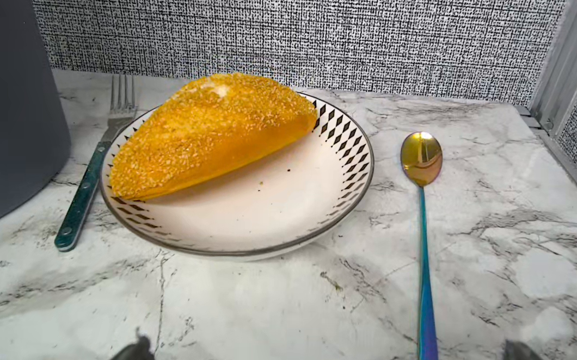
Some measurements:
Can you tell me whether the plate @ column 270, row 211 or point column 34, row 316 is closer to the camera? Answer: Point column 34, row 316
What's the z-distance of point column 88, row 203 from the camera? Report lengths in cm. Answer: About 30.1 centimeters
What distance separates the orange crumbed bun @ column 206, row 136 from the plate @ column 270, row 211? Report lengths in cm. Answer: About 7.5 centimeters
